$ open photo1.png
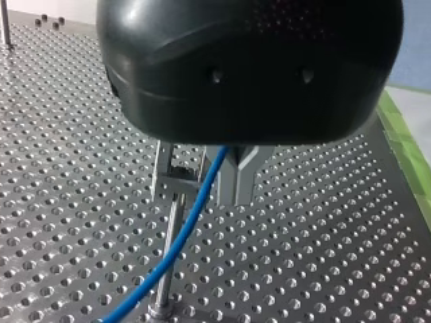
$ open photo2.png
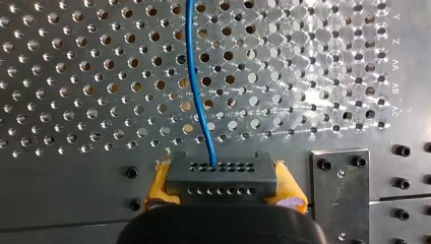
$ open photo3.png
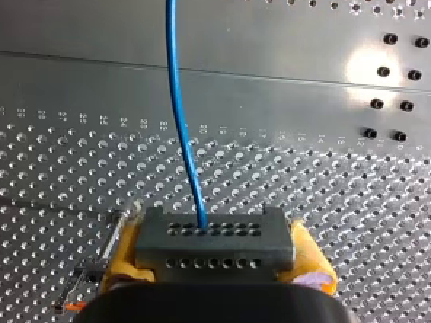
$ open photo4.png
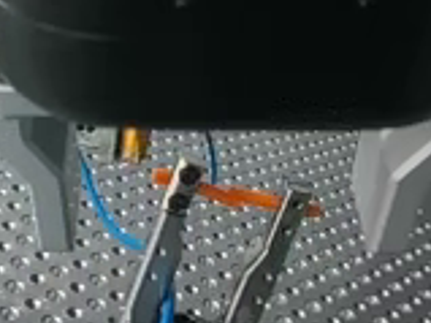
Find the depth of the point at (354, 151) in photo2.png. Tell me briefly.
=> Depth: 269mm.
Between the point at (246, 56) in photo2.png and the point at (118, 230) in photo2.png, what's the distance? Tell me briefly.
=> Close to 194mm.
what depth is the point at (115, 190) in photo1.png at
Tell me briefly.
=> Roughly 386mm.
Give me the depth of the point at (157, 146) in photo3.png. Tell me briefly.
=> 444mm from the camera.
